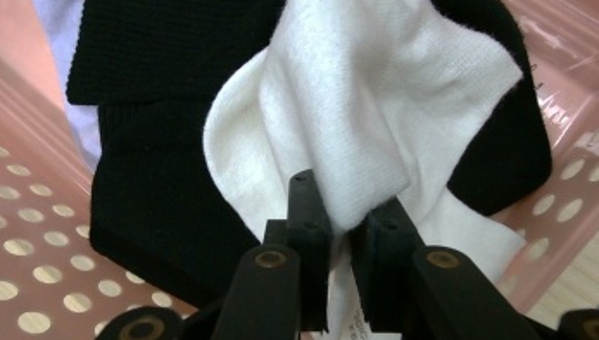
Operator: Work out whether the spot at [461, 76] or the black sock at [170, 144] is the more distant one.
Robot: The black sock at [170, 144]
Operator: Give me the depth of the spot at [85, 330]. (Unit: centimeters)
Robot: Around 12.0 cm
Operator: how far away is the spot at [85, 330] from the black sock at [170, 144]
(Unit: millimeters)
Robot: Around 70 mm
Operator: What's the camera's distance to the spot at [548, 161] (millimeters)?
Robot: Around 138 mm
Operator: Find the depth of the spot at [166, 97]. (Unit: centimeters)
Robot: Around 14.9 cm
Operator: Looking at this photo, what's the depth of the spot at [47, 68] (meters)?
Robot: Around 0.192 m
